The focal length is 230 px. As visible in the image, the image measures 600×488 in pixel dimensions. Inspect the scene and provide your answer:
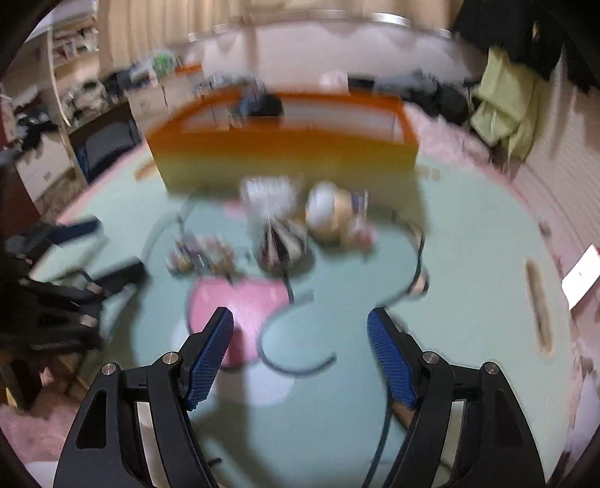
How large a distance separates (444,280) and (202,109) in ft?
1.010

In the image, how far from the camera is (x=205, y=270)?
0.145m

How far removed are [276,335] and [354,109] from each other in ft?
0.771

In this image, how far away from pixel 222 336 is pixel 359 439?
84 mm

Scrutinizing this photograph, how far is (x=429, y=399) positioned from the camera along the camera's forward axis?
0.051 meters

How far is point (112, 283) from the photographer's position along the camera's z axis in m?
0.110

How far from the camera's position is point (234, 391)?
0.321 ft

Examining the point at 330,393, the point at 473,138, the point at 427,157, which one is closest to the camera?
the point at 330,393

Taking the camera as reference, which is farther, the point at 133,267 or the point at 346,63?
the point at 346,63

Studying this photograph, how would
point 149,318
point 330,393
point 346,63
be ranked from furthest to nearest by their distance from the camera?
1. point 346,63
2. point 149,318
3. point 330,393

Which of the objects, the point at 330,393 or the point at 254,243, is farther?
the point at 254,243

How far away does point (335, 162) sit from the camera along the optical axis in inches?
5.81

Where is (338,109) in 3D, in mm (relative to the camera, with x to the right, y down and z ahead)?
(44, -158, 219)

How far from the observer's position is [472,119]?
0.696 meters

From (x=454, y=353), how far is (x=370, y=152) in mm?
135

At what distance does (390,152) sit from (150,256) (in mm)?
190

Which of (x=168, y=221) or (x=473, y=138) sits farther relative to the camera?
(x=473, y=138)

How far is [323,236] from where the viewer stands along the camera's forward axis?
141 mm

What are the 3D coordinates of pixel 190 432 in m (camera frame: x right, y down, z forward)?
(-0.030, 0.049, 0.043)

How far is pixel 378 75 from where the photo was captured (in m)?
0.950

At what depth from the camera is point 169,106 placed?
1029 mm

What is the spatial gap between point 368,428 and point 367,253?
0.360 feet

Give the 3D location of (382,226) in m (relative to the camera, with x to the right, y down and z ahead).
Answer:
(0.065, -0.020, 0.168)
